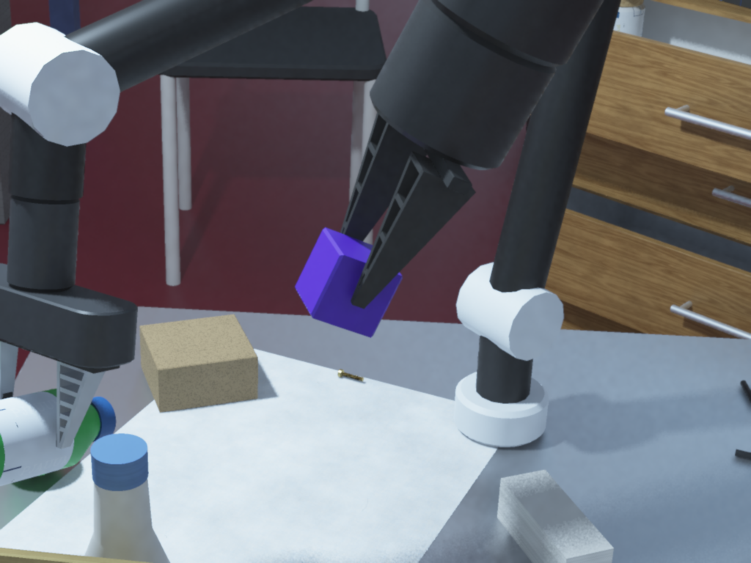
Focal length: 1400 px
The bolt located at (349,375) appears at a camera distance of 1.3 meters.
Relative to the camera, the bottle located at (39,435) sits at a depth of 0.9 meters.
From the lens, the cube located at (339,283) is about 0.6 meters away.
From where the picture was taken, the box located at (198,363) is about 1.2 meters away.
